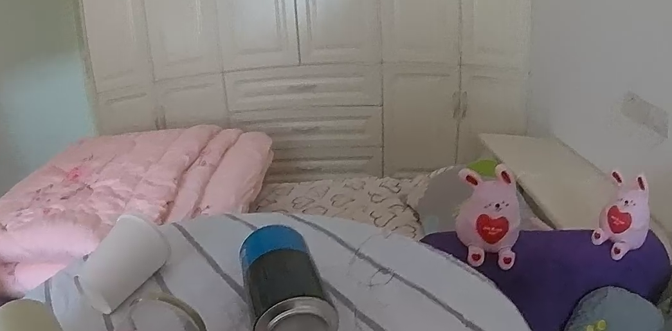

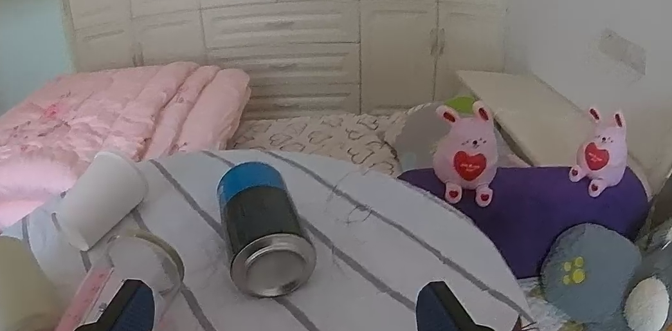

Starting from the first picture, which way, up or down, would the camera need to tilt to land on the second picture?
down
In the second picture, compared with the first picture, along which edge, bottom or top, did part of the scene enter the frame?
bottom
